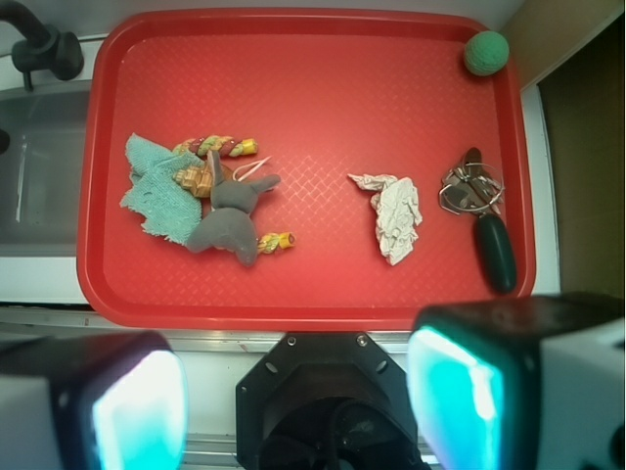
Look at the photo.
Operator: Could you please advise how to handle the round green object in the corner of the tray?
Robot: Grip it gently around its middle so it doesn't roll away
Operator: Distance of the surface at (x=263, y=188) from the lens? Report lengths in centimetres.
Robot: ~26.4 centimetres
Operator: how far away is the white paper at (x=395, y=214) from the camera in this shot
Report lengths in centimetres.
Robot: ~26.2 centimetres
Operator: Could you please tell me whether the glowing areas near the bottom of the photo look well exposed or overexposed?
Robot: Overexposed, with a bright cyan glow
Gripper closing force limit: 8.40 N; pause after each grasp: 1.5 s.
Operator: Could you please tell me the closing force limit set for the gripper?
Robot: The gripper's closing force limit is 8.40 N.
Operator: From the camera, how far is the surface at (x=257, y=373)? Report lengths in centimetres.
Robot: ~25.8 centimetres
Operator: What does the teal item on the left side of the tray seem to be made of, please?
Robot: It seems to be made of soft, fluffy fabric, like a piece of towel.
